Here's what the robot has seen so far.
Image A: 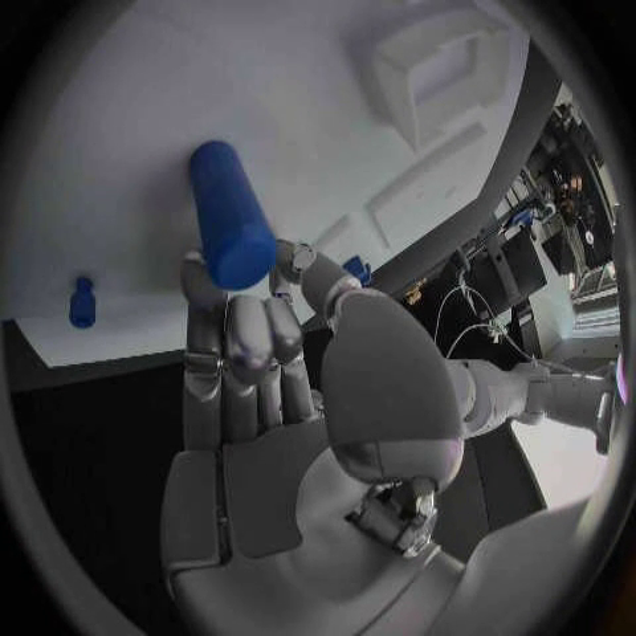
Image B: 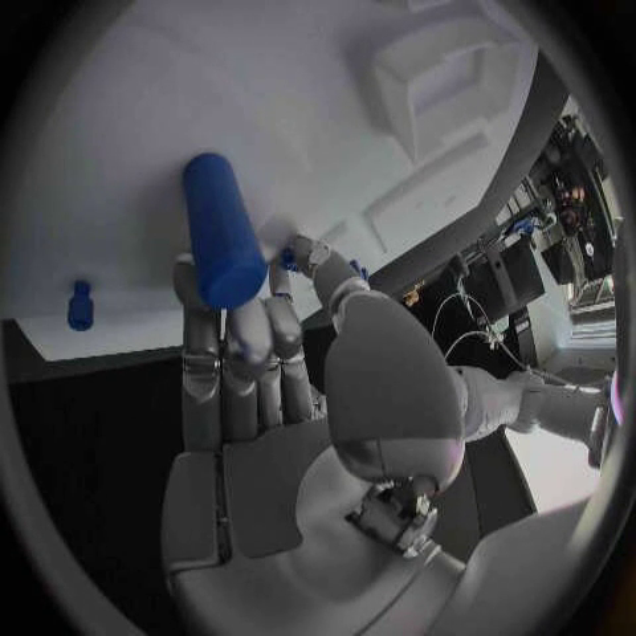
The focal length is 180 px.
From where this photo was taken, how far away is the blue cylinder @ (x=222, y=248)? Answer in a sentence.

The z-distance from the camera to the blue cylinder @ (x=222, y=248) is 3.4 cm.

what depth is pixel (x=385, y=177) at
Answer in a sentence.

The depth at pixel (x=385, y=177) is 10.1 cm.

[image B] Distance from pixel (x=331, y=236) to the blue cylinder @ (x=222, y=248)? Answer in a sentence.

The blue cylinder @ (x=222, y=248) and pixel (x=331, y=236) are 11.9 cm apart.

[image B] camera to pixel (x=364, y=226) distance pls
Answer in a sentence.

The distance from the camera to pixel (x=364, y=226) comes out to 14.7 cm.

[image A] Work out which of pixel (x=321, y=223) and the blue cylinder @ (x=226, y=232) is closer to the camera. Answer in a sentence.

Between the blue cylinder @ (x=226, y=232) and pixel (x=321, y=223), the nearer to the camera turns out to be the blue cylinder @ (x=226, y=232).

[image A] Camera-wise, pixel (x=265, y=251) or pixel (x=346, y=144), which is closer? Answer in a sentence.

Between pixel (x=265, y=251) and pixel (x=346, y=144), the one that comes first in depth is pixel (x=265, y=251).

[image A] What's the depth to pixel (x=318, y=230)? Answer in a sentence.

Along the camera's viewing axis, pixel (x=318, y=230) is 13.0 cm out.

